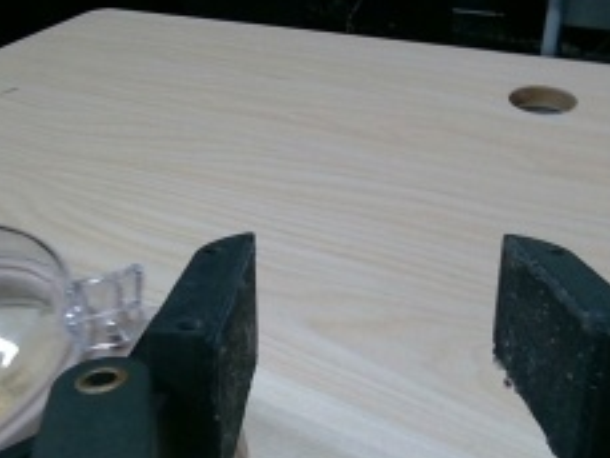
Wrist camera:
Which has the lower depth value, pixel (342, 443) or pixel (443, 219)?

pixel (342, 443)

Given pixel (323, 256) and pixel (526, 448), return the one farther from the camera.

pixel (323, 256)

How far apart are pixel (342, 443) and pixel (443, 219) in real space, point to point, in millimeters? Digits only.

151

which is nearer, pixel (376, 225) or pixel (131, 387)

pixel (131, 387)

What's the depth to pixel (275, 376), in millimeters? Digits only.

250

